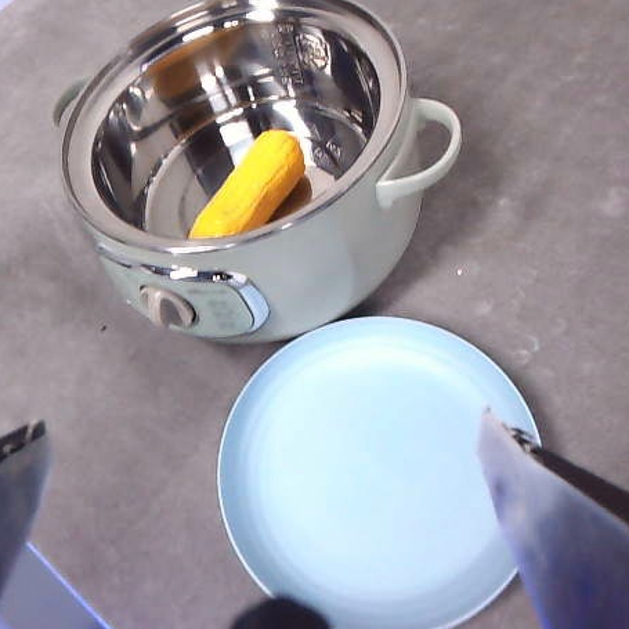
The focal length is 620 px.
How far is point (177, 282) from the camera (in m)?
0.382
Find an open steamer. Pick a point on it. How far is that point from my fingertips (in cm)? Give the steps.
Where the fingertips would meet: pixel (270, 437), depth ≈ 13.4 cm
Open steamer: pixel (273, 264), depth ≈ 37.2 cm
Ahead = object depth - fingertip depth = 37.2 - 13.4 = 23.8 cm
Right of the fingertips ≈ 0.1 cm
Down from the fingertips ≈ -5.7 cm
Straight-line distance = √(ahead² + right² + down²) = √(23.8² + 0.1² + (-5.7)²) = 24.5 cm
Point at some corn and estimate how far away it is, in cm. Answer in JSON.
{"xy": [249, 187], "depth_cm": 44.2}
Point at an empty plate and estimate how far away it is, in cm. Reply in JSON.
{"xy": [371, 470], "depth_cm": 40.2}
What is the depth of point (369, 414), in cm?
42.1
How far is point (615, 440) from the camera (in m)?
0.381
